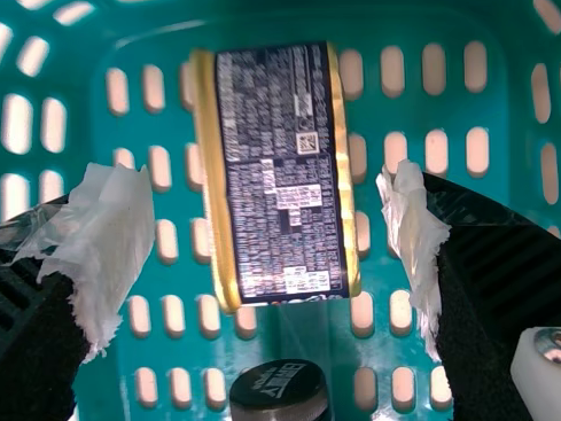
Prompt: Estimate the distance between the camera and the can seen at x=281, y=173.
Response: 15.1 cm

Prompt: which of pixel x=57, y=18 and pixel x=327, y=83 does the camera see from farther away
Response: pixel x=57, y=18

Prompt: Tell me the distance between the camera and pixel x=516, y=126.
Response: 18.7 cm

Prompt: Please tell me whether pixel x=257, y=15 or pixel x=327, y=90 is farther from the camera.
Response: pixel x=257, y=15

